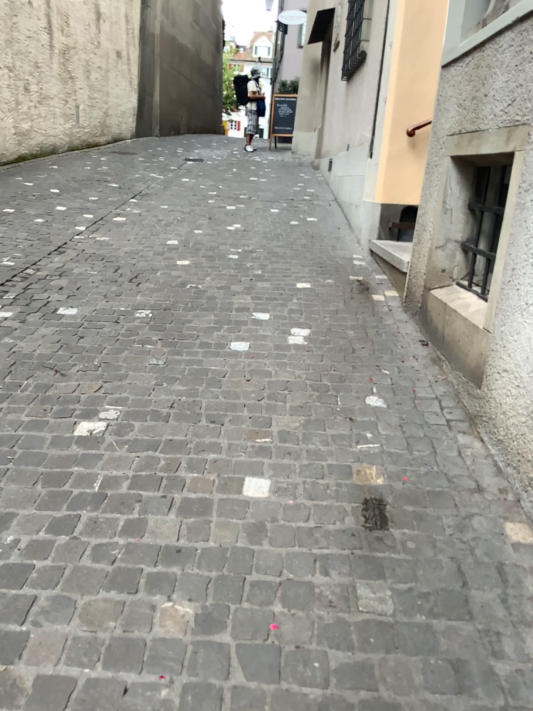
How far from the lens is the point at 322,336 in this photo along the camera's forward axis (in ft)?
10.6

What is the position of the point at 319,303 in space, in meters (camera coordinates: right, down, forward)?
(0.34, -0.29, 3.75)

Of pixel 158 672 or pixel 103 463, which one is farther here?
pixel 103 463

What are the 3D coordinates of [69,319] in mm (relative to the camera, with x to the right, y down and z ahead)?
(-1121, -162, 3354)

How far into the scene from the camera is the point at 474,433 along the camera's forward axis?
2.34 m

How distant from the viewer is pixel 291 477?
204 centimetres

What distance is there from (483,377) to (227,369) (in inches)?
45.4

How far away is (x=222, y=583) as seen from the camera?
5.19ft

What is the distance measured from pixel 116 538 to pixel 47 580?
0.22 m

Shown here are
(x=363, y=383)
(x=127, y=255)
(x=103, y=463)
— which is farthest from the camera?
(x=127, y=255)

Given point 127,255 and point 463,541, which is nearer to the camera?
point 463,541

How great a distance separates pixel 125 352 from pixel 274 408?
0.90 metres

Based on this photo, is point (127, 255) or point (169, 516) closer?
point (169, 516)

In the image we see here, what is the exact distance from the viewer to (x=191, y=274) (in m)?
4.20

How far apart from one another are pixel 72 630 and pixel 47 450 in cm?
85

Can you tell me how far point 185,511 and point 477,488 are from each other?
992mm

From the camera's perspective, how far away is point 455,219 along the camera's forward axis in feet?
9.94

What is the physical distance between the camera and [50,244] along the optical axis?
193 inches

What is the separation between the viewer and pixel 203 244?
4977 millimetres

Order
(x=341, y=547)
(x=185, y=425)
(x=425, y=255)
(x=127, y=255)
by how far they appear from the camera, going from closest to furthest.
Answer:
(x=341, y=547), (x=185, y=425), (x=425, y=255), (x=127, y=255)

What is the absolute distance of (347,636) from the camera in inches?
56.7

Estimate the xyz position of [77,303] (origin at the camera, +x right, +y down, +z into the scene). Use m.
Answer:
(-1.16, -0.28, 3.62)

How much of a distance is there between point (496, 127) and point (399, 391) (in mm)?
1174
